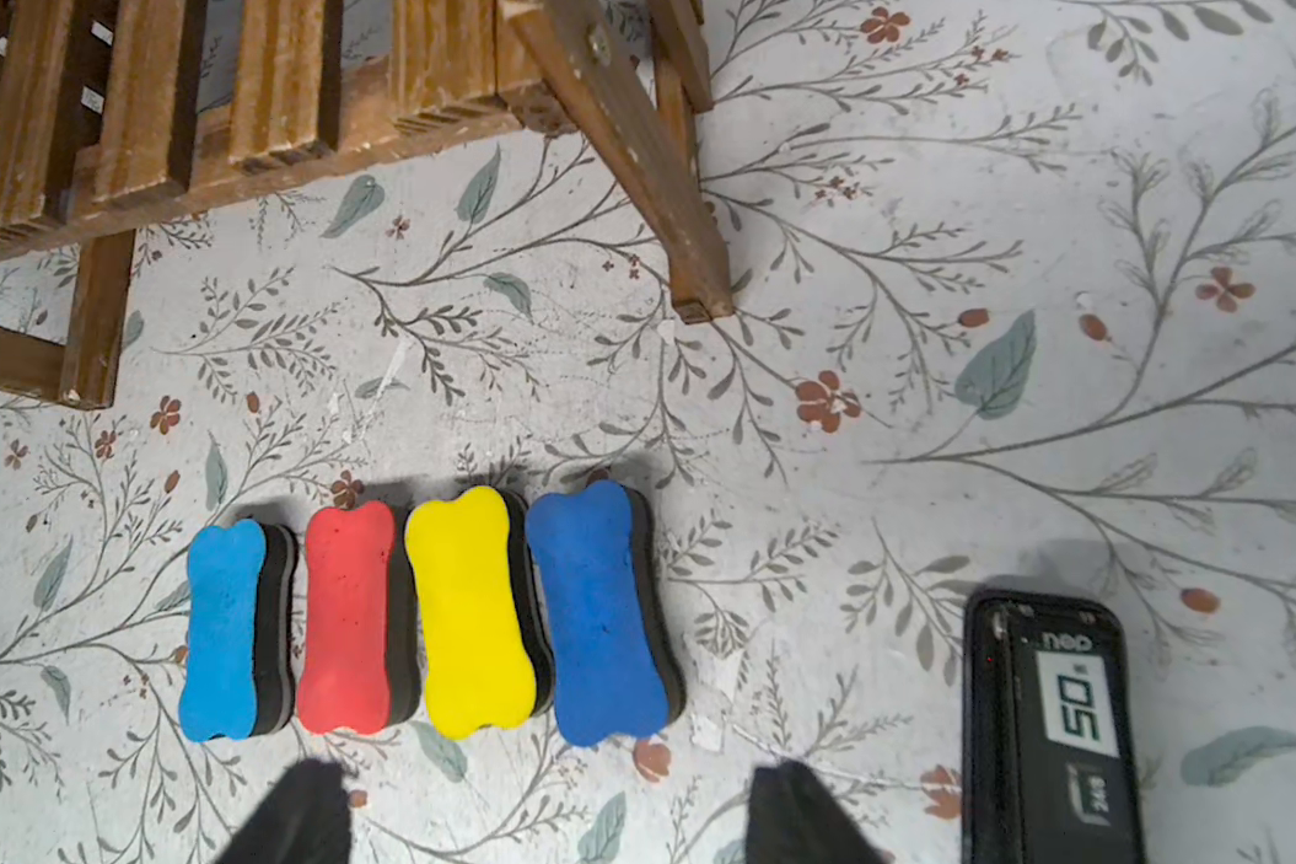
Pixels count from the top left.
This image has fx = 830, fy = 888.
> Width across the yellow eraser @ <463, 538>, please. Use centimetres. No need to be exact.
approx. 4 cm
> Estimate the blue eraser @ <586, 534>'s real width, not how big it looks in the image. Use centimetres. No need to be exact.
approx. 3 cm
> gripper aperture needed for the red eraser @ <358, 692>, in centimetres? No need to be exact.
approx. 4 cm
